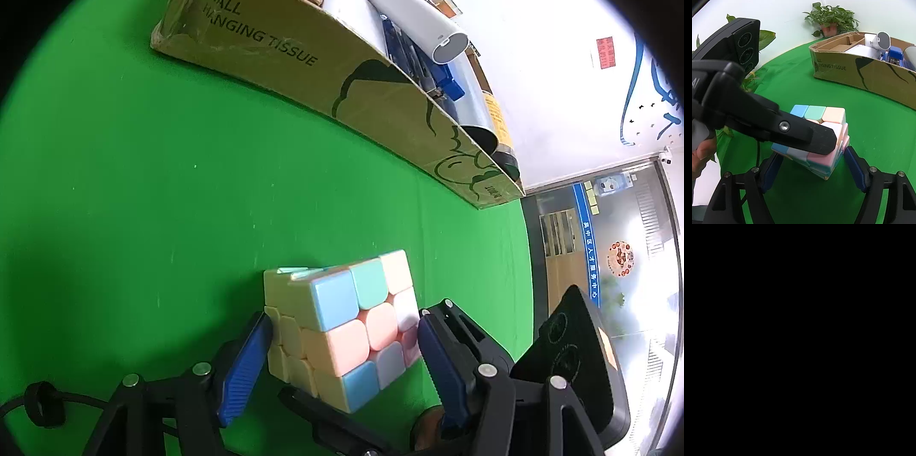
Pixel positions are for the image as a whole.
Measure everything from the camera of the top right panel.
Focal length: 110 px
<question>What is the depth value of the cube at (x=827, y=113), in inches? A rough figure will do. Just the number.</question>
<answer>4</answer>
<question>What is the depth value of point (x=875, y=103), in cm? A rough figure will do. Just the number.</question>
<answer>16</answer>
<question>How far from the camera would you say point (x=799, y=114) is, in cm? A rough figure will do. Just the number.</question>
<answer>11</answer>
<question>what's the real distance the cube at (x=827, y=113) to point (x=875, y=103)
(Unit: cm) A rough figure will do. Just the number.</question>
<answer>12</answer>
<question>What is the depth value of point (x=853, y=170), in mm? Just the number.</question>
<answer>79</answer>
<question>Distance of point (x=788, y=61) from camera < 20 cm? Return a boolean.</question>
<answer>false</answer>
